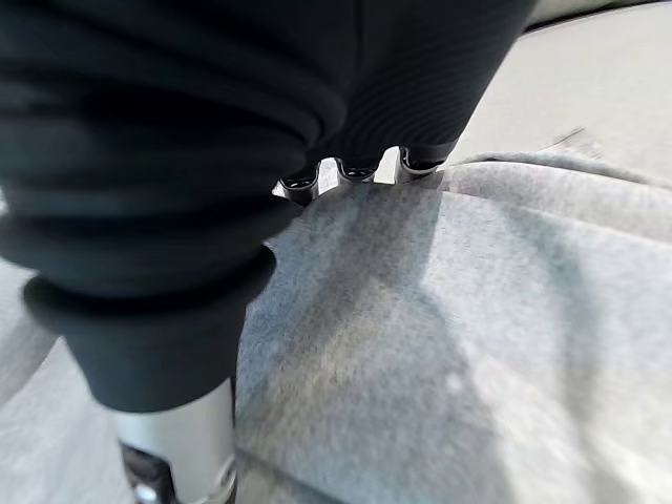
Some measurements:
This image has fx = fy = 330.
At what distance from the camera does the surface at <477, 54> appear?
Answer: Around 7.1 centimeters.
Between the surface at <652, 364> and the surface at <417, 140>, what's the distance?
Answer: Around 10.0 centimeters.
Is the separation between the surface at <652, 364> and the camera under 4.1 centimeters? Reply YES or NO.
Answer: NO.
